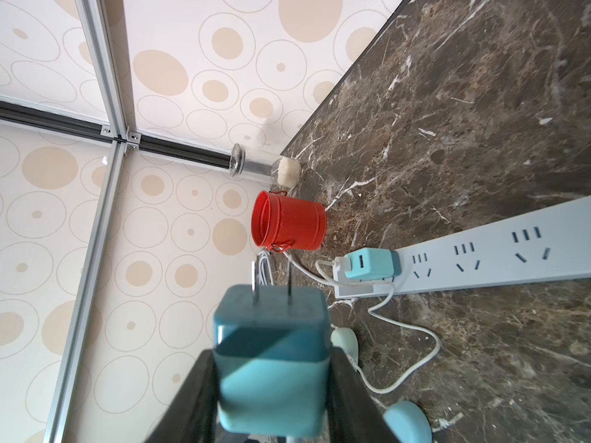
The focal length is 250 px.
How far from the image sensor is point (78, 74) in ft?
1.53

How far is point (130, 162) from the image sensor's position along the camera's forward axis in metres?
0.63

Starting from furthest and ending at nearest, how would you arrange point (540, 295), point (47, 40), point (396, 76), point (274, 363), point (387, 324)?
point (47, 40) → point (396, 76) → point (387, 324) → point (540, 295) → point (274, 363)

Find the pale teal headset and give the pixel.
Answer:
(345, 341)

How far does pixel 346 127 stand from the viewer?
447 millimetres

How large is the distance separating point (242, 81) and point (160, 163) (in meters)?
0.33

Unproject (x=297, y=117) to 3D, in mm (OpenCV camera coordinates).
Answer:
(3, -244, 623)

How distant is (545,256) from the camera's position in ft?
0.60

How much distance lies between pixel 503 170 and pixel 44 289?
791 mm

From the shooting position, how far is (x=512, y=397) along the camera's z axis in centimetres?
21.4

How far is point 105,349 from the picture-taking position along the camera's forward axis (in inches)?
20.24

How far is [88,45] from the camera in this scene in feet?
1.25

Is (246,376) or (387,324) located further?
(387,324)

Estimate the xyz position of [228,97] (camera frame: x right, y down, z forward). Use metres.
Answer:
(-0.159, -0.269, 0.563)

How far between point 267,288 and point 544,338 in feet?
0.74

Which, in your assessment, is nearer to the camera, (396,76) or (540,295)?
(540,295)

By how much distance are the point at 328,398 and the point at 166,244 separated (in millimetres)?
649

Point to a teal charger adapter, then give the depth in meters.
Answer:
[270, 357], 0.083 meters

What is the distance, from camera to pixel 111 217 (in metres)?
0.57

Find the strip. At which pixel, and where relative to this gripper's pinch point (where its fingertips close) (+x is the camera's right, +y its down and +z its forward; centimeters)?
(495, 260), offset (16.1, -2.2, 11.2)
